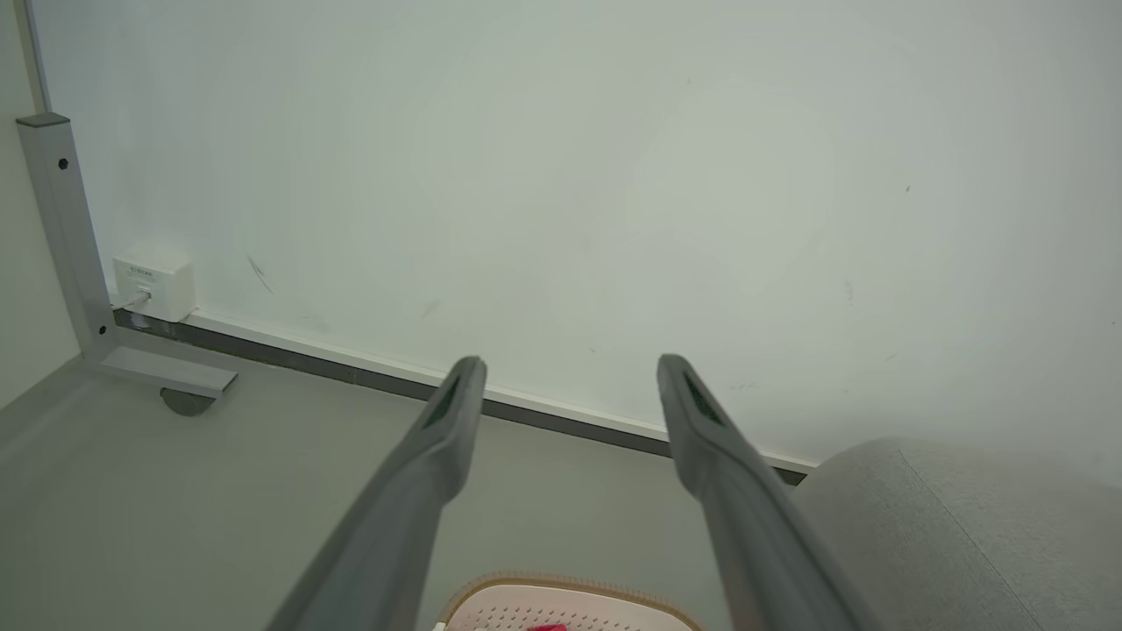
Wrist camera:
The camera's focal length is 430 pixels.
> How about the small white box, does it exceed 6 in across? Answer yes or no.
No
> What's the camera depth reading for the small white box? [inches]
The camera is 23.5 in from the small white box.
